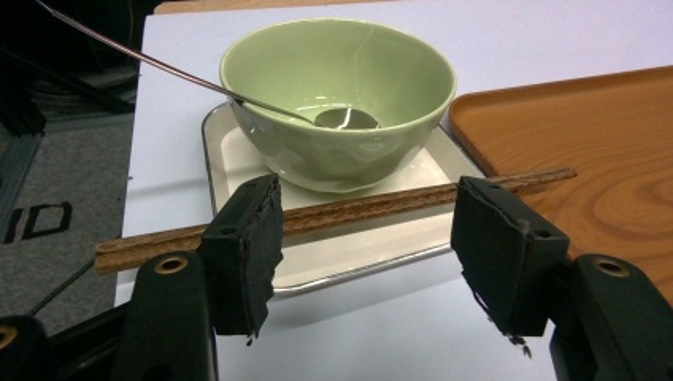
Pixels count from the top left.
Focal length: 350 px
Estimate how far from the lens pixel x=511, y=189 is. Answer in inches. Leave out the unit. 7.5
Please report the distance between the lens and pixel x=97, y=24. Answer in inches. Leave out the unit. 45.3
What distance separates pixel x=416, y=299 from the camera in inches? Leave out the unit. 6.6
